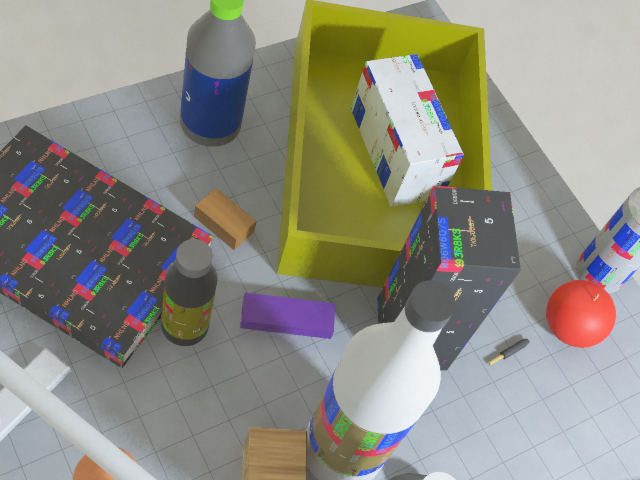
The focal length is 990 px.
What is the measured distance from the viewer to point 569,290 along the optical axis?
3.161ft

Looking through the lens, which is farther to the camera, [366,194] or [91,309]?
[366,194]

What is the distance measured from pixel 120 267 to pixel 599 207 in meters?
1.516

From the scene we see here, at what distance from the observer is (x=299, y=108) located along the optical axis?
3.252 ft

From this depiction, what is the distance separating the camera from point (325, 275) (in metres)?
0.975

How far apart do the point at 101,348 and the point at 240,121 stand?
289mm

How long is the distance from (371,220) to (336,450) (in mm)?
292

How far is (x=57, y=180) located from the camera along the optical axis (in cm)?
95.7

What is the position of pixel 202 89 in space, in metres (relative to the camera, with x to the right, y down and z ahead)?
(-0.115, -0.147, 0.963)

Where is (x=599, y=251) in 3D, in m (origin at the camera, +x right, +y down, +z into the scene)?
(0.280, 0.012, 0.989)

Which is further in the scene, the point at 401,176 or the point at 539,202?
the point at 539,202

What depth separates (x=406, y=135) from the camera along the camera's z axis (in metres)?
0.986

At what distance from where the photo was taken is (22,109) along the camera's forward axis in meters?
2.060

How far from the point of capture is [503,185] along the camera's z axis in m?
1.083

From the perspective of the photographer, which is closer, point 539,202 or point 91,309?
point 91,309

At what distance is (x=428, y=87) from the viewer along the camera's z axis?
3.356ft

